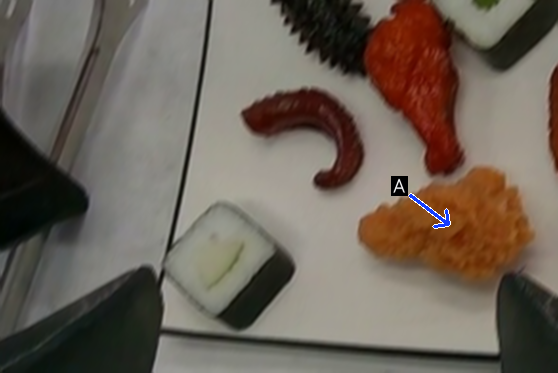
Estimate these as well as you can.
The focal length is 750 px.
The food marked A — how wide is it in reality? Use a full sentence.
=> Width-wise, the food marked A comes in at 0.037m.
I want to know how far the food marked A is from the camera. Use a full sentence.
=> The estimated depth of the food marked A from the camera is 0.263m.
